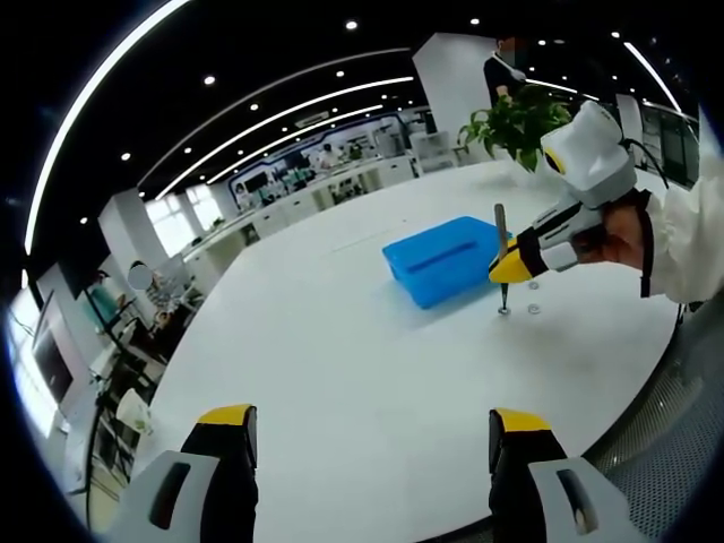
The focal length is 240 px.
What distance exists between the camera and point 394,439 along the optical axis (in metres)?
0.181

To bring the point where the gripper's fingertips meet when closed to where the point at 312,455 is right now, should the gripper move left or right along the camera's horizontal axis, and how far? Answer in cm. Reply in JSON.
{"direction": "left", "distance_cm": 6.4}

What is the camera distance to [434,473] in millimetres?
145

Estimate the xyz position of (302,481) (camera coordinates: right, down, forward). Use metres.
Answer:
(-0.068, 0.172, 0.163)

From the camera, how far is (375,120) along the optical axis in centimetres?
439.9

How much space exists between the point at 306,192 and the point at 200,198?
13.475 ft

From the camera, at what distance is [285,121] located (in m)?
4.068

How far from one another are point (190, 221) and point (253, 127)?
8.463 feet

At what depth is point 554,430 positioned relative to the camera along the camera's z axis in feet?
0.429

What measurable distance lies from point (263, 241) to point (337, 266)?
68.8 centimetres

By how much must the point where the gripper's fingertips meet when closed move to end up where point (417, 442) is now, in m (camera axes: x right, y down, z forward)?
(0.031, 0.066, 0.056)

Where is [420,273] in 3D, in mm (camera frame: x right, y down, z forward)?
(68, -34, 371)

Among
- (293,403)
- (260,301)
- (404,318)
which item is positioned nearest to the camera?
(293,403)

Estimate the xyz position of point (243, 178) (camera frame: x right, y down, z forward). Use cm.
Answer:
(-316.6, -277.5, 455.8)

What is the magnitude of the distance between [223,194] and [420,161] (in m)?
4.869

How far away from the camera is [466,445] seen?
6.12 inches

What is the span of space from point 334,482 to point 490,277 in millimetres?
241

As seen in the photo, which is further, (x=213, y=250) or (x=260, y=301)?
(x=213, y=250)

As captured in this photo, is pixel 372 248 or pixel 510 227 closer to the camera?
pixel 510 227

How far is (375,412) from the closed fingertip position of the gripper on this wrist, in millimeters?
108

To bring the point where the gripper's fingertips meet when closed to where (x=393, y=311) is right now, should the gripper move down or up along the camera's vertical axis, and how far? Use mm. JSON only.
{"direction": "up", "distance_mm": 35}

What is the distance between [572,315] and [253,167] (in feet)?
20.060

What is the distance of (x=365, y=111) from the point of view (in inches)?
168.76

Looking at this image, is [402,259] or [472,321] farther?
[402,259]

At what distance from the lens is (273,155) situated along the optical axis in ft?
14.711

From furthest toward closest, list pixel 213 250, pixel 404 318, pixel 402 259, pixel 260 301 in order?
pixel 213 250, pixel 260 301, pixel 402 259, pixel 404 318

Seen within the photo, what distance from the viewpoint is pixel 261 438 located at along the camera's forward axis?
0.691 ft
